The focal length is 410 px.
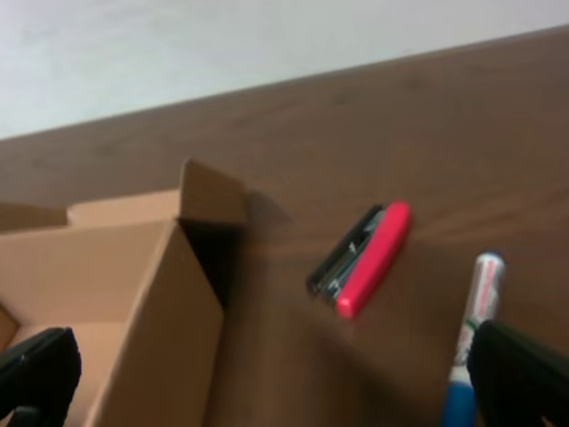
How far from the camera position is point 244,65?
56.0 centimetres

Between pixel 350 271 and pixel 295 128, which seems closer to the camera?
pixel 350 271

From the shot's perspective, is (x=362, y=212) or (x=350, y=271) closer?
(x=350, y=271)

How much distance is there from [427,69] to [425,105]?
0.095 m

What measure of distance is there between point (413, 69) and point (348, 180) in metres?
0.239

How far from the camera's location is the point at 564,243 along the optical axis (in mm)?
288

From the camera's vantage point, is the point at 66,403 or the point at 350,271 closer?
the point at 66,403

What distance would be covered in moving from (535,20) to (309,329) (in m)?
0.517

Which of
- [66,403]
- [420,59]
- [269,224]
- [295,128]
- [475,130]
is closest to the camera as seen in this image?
[66,403]

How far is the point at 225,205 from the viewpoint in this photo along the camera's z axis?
324 mm

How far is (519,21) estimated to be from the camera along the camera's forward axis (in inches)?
20.95

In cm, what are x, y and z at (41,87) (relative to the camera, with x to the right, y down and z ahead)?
(-36.5, -19.0, 59.0)

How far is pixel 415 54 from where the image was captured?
1.845ft

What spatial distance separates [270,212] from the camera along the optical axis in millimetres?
380

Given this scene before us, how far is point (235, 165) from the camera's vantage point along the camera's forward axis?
452mm

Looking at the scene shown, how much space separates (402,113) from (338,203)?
0.161 metres

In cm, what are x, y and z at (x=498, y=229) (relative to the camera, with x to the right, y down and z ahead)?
(16.0, 1.2, 30.9)

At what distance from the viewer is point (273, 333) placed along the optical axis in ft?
0.925

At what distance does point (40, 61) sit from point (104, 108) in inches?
4.08

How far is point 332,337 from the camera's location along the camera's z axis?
0.271m

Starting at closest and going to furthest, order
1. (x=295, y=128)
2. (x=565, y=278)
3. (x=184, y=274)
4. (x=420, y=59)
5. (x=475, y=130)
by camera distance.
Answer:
(x=184, y=274), (x=565, y=278), (x=475, y=130), (x=295, y=128), (x=420, y=59)

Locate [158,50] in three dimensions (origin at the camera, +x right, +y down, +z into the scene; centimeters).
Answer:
(-17.4, -22.3, 54.7)

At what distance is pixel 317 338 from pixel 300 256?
77 millimetres
